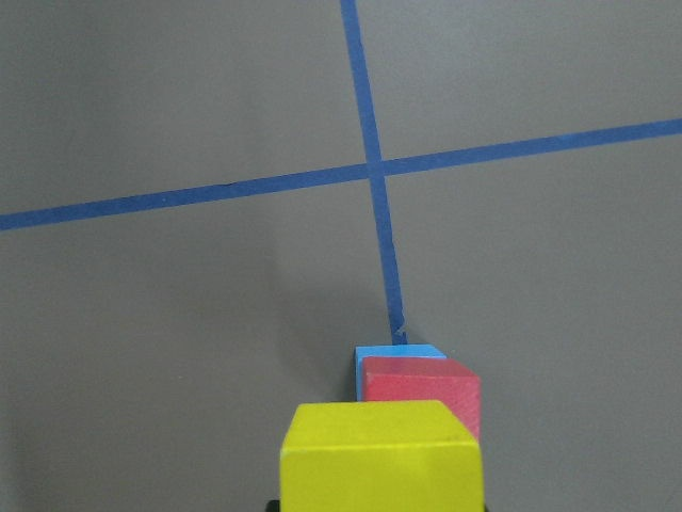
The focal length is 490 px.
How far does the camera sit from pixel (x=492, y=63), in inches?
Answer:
12.6 in
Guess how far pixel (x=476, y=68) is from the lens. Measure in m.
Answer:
0.321 m
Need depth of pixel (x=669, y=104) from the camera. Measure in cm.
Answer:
32.1 cm
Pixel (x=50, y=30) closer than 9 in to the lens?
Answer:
no
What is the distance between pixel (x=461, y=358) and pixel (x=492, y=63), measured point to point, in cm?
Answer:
19.2 cm
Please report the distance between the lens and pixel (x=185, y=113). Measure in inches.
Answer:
12.5 in
